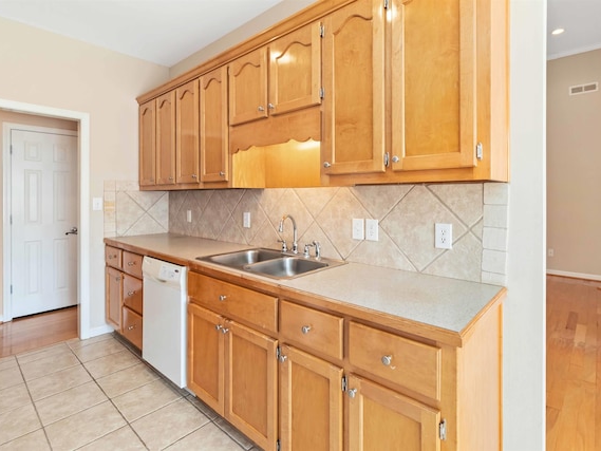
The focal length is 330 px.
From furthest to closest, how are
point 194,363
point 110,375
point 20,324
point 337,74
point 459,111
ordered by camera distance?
point 20,324, point 110,375, point 194,363, point 337,74, point 459,111

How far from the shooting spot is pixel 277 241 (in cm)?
242

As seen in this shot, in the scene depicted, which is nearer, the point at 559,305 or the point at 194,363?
the point at 194,363

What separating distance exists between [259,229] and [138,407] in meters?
1.39

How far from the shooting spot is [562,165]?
5.00 metres

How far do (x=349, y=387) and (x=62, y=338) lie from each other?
10.1 feet

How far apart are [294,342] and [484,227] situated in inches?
38.9

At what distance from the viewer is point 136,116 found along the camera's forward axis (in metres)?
3.35

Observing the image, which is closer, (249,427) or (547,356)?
(249,427)

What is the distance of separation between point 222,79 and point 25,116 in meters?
2.71

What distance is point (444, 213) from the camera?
157cm

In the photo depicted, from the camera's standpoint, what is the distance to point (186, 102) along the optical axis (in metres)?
2.66

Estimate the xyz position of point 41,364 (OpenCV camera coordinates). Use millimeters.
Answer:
(-2006, 1082, 2583)

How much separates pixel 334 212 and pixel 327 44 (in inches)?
36.0

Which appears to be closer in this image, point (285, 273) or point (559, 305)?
point (285, 273)

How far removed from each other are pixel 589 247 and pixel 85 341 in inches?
258

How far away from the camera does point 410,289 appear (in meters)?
1.38

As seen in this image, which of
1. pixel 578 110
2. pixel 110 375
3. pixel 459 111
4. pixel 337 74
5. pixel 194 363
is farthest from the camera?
pixel 578 110

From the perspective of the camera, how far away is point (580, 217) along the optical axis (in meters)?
4.88

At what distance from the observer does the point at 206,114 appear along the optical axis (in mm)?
2451

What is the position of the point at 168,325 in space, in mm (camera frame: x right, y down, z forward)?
(-857, 653, 2149)

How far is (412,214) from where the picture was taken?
5.52 feet

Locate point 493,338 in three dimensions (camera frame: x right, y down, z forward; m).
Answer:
(0.80, 0.47, 1.34)
